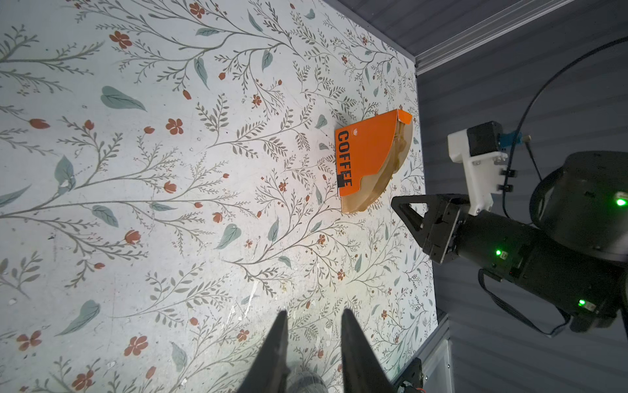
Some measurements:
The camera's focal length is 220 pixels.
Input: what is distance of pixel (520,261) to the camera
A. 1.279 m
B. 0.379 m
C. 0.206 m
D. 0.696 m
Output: C
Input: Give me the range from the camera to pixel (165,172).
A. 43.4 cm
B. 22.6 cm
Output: B
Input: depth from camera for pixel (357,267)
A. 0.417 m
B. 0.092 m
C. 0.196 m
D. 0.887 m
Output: A
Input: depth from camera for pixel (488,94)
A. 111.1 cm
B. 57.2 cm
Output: B
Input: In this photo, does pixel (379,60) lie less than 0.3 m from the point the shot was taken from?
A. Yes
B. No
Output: B
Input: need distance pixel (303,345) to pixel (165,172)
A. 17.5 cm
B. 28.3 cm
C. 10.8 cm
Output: B
